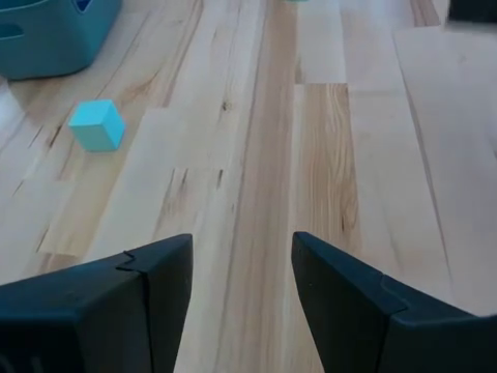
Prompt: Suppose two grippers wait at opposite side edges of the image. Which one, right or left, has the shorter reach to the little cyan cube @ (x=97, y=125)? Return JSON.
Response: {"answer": "left"}

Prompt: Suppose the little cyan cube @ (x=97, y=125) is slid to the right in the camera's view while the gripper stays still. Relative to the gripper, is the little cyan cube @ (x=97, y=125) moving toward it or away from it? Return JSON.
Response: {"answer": "toward it"}

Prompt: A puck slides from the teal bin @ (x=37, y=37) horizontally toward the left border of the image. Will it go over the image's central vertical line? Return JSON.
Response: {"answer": "no"}

